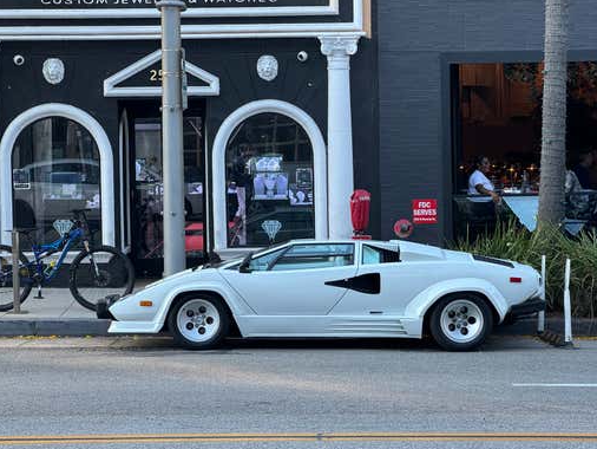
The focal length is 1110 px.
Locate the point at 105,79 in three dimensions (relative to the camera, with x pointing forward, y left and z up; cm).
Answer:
(1649, 285, 213)

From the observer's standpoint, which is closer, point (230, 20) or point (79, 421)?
point (79, 421)

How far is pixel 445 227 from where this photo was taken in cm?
1684

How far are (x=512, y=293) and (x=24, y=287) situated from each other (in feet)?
19.9

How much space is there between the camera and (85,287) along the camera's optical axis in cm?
1377

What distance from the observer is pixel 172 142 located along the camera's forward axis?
44.3ft

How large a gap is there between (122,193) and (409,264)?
6.49 meters

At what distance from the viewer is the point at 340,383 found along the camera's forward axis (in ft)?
31.5

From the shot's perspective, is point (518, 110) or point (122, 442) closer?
point (122, 442)

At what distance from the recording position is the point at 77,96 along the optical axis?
16.6m

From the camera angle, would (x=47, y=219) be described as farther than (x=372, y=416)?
Yes

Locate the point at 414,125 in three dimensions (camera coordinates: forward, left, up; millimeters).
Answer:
(16736, -1750, 1483)

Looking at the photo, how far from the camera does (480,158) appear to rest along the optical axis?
1751 cm

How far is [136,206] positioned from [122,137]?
3.91ft

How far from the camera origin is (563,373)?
397 inches

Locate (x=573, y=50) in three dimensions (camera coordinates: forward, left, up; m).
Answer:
(16.60, -4.12, 2.61)

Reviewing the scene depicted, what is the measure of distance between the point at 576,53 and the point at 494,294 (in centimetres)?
640

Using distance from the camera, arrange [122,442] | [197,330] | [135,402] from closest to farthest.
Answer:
[122,442], [135,402], [197,330]

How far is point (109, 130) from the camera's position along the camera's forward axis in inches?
653

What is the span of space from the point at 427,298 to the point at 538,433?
4.09 metres

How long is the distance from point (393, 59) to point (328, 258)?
5699mm

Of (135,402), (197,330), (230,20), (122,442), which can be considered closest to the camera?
(122,442)

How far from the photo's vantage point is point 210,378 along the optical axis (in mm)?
9884
